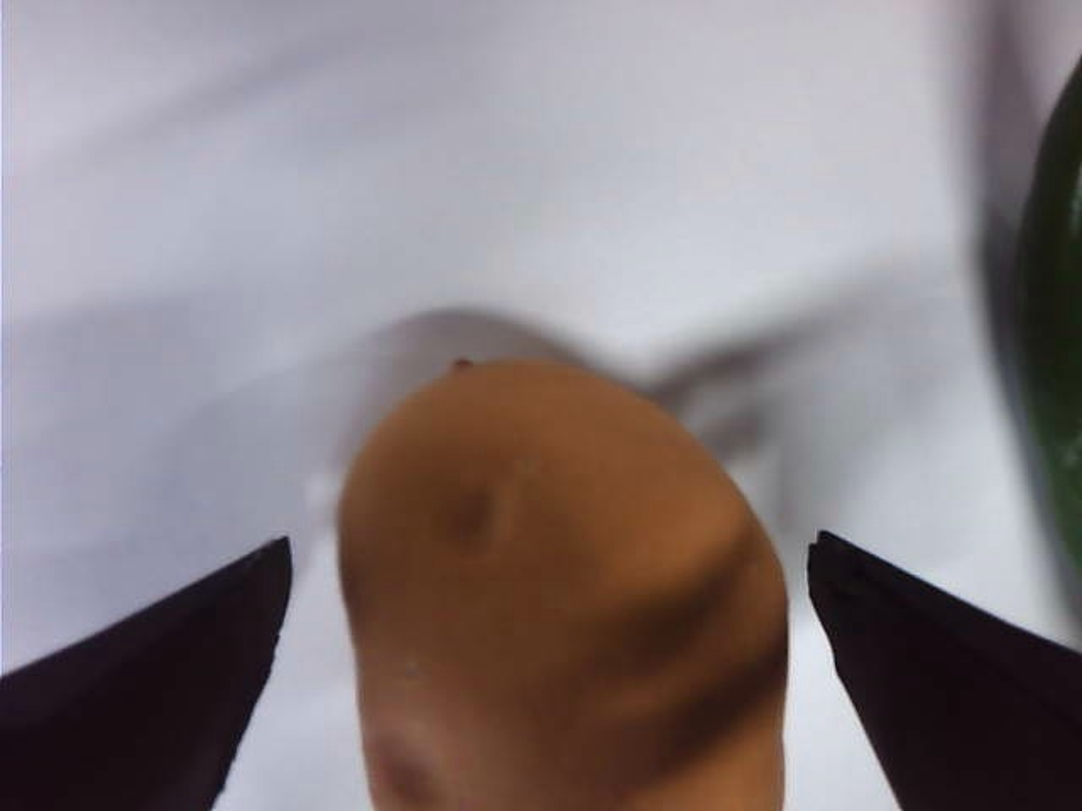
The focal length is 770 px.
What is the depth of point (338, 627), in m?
0.113
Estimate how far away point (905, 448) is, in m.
0.163
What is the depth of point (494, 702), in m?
0.088
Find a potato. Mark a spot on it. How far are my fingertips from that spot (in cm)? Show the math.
Where the fingertips would meet: at (553, 561), depth ~ 13.3 cm
Potato: at (565, 587), depth ~ 8.9 cm
Forward = object depth - fingertip depth = 8.9 - 13.3 = -4.4 cm
Right of the fingertips ~ 0.1 cm
Down from the fingertips ~ -0.6 cm
Total distance = sqrt(forward**2 + right**2 + down**2) = sqrt((-4.4)**2 + 0.1**2 + (-0.6)**2) = 4.4 cm
